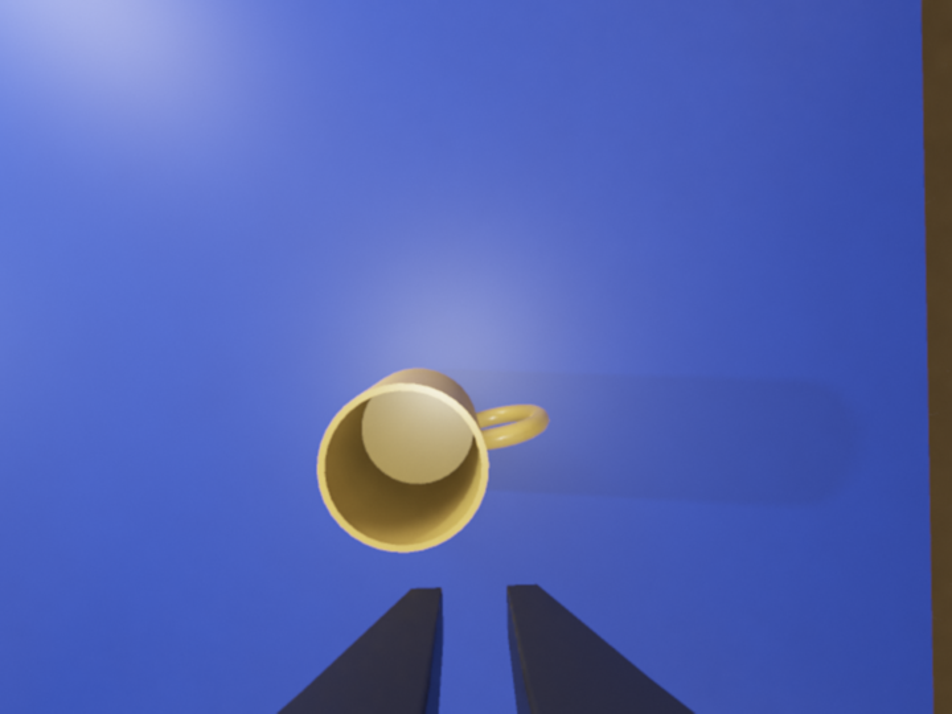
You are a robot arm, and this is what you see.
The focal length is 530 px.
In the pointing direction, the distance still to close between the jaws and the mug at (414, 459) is 21 cm.
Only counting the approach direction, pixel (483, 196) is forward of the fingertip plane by 21 cm.
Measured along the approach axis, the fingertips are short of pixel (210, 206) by 21 cm.
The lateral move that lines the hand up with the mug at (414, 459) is 4 cm left.
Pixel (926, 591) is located 39 cm from the end effector's fingertips.
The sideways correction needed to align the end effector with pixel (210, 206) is 16 cm left.
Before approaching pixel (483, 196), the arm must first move 1 cm right and 15 cm up.
